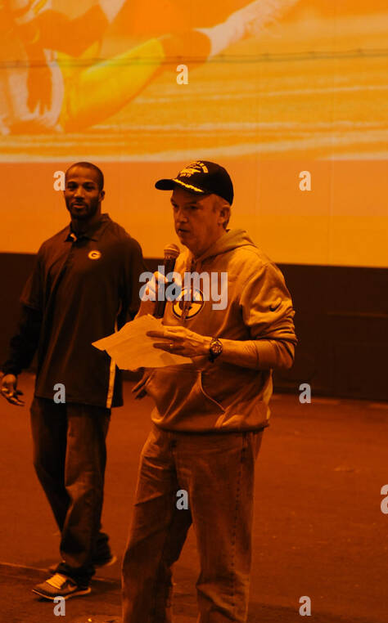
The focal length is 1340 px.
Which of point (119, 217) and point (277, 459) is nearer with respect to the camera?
point (277, 459)

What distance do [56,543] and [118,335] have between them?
2.98 m

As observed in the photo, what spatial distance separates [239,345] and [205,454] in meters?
0.40

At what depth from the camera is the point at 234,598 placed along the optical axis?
4.51 m

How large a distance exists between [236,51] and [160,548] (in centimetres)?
899

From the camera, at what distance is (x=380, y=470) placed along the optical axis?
916 centimetres

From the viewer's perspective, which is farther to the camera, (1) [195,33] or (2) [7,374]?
(1) [195,33]

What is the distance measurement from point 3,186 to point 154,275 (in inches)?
384

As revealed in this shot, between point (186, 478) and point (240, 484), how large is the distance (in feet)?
0.60

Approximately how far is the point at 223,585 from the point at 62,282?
2.19 meters

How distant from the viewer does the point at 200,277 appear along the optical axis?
466 cm

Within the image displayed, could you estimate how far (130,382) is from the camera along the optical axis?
1380 cm

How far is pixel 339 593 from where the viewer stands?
6218 millimetres

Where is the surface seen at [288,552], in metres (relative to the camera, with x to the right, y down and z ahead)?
(0.49, 1.26, 7.00)

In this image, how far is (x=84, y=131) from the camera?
542 inches

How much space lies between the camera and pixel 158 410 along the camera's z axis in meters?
4.64

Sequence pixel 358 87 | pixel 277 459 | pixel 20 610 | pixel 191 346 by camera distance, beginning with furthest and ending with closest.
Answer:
pixel 358 87
pixel 277 459
pixel 20 610
pixel 191 346

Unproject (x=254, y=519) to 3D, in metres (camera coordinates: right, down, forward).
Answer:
(0.35, 1.22, 7.83)

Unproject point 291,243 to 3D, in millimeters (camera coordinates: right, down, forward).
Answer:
(933, -651, 12789)

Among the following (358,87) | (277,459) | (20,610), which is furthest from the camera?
(358,87)

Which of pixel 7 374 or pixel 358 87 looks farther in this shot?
pixel 358 87

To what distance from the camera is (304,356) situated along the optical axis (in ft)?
41.7

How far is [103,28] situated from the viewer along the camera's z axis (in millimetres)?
13768
